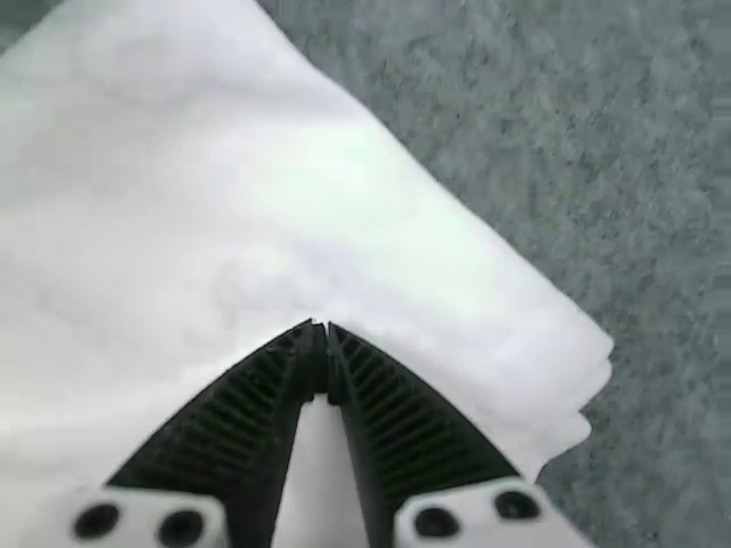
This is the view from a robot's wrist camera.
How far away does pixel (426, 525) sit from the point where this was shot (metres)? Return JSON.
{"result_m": 0.075}

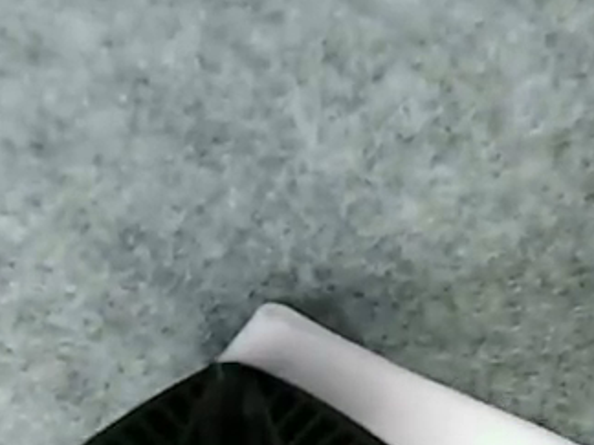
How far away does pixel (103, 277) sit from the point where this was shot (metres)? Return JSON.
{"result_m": 0.107}

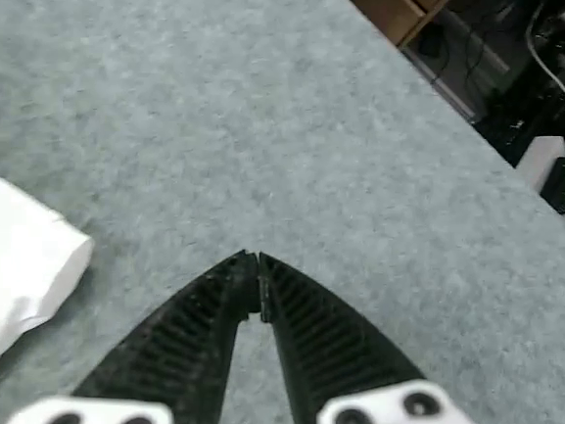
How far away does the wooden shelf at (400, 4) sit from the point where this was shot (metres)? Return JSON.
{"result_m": 1.130}

